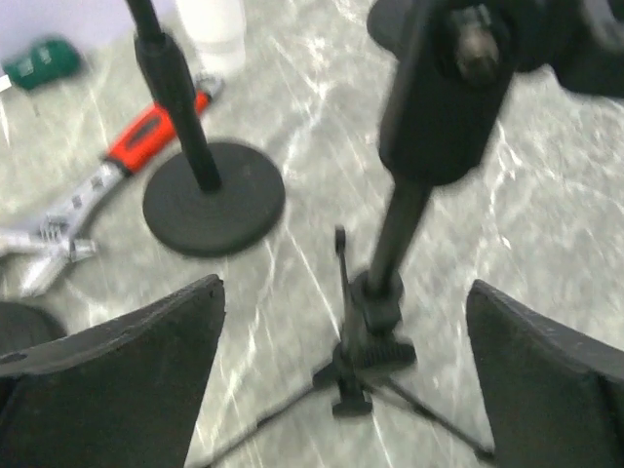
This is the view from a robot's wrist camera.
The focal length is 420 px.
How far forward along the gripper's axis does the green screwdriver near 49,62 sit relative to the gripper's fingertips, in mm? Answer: 275 millimeters from the fingertips.
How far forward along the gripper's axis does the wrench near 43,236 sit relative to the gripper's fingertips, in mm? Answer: 109 millimeters from the fingertips.
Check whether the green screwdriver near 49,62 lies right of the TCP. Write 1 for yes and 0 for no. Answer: 0
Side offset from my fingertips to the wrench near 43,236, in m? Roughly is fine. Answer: My estimate is 0.23 meters to the left.
